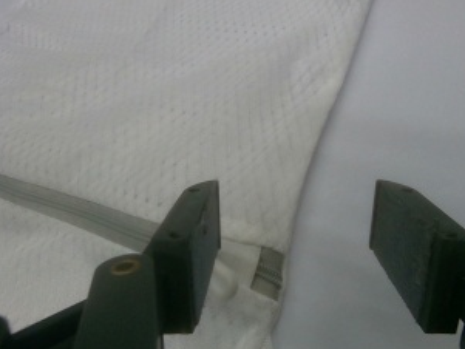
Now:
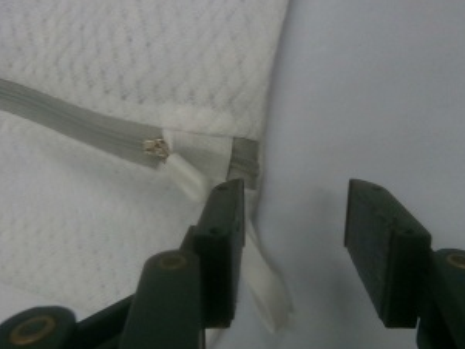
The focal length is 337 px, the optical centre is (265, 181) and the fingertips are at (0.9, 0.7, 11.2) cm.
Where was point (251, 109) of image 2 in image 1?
[280, 225]
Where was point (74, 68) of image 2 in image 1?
[138, 187]
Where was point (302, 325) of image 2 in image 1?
out of view
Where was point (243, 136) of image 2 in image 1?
[270, 247]
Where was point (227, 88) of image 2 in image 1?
[260, 206]
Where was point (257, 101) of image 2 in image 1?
[285, 219]
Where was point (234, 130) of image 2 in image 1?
[262, 240]
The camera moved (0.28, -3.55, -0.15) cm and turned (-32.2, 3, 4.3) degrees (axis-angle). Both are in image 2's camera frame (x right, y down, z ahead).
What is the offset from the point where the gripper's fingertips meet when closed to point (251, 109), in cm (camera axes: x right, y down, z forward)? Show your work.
In image 1: (280, 225)
Lens distortion: small
Without the rotation = (280, 225) rotated by (32.2, -3, -4.3) degrees = (258, 25)
Disparity in y = 25 − 109 = -84 px
Pixels from centre = 25 − 181 = -156 px
Depth = (focal length × move down − pixels from centre × move ahead) / disparity = (337 × (-3.55) − (-156) × (-0.15)) / (-84) = (-1196.35 − 23.4) / (-84) = -1219.75 / (-84) = 14.5 cm
Right of the camera = (x − centre x) × depth / focal length = (251 − 265) × 14.5 / 337 = -0.6 cm
Down from the camera = (y − centre y) × depth / focal length = (109 − 181) × 14.5 / 337 = -3.1 cm
Offset = (right, down, depth) − fingertips = (-0.6, -3.1, 14.5) − (0.9, 0.7, 11.2) = (-1.5, -3.8, 3.3) cm
Is that point where the fingertips would close? no
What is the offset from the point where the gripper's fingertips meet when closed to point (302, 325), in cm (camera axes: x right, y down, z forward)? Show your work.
In image 1: out of view, so can't triangulate
Estimated depth ≈ 13.8 cm
Right of the camera = (x − centre x) × depth / focal length = (302 − 265) × 13.8 / 337 = 1.5 cm
Down from the camera = (y − centre y) × depth / focal length = (325 − 181) × 13.8 / 337 = 5.9 cm
Offset = (right, down, depth) − fingertips = (1.5, 5.9, 13.8) − (0.9, 0.7, 11.2) = (0.6, 5.2, 2.6) cm
Is that point where the fingertips would close? no
